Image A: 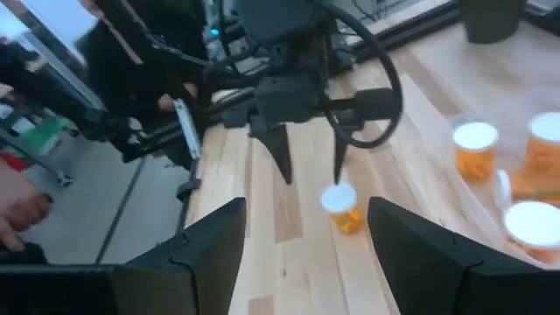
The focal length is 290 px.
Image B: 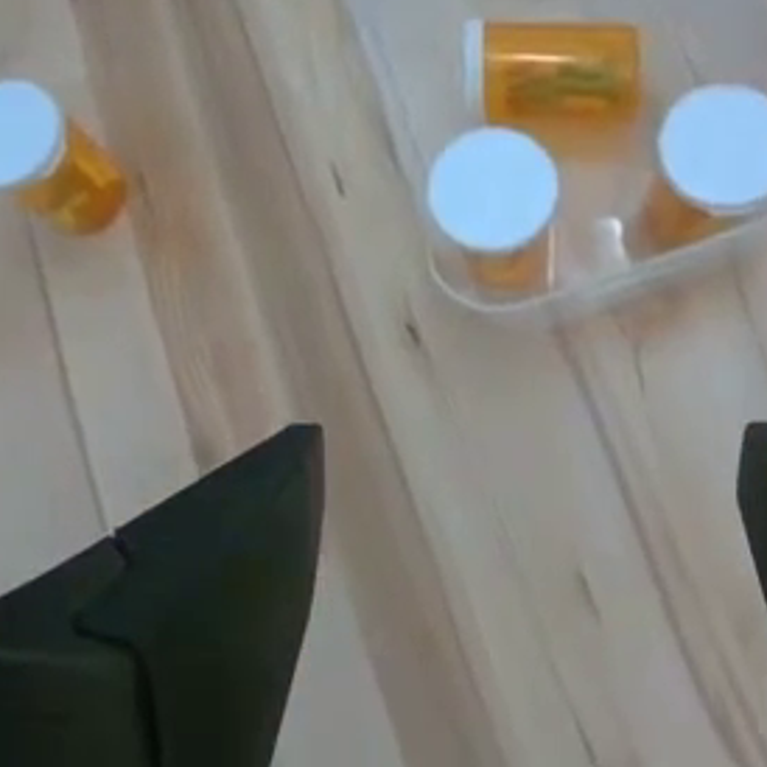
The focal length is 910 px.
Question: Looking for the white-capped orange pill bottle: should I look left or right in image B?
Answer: Right

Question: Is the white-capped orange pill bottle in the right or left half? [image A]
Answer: Right

